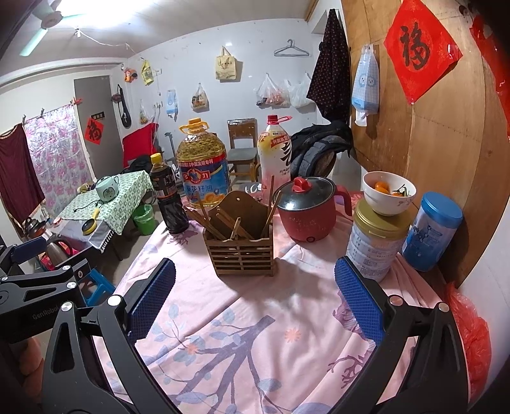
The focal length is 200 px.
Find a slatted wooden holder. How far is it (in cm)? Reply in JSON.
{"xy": [243, 258], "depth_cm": 42.6}
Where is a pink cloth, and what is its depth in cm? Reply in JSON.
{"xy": [280, 344], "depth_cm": 29.9}
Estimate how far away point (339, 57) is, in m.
0.863
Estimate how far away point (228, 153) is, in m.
2.486
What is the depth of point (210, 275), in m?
0.465
